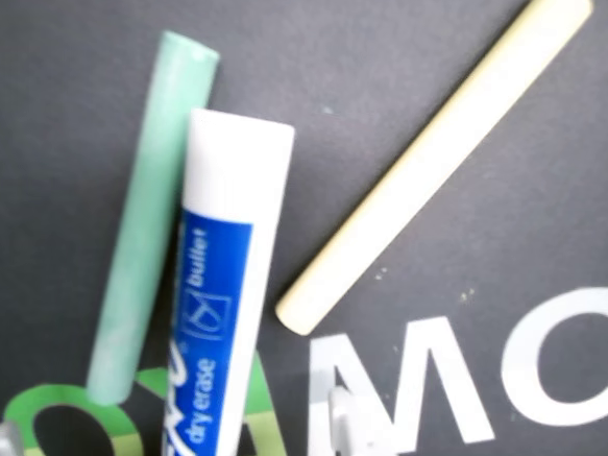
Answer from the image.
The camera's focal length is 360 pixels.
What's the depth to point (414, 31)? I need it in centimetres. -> Approximately 6.9cm
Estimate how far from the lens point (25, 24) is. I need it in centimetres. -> Approximately 7.0cm
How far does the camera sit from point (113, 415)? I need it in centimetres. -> Approximately 9.6cm
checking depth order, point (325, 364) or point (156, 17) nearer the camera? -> Point (156, 17)
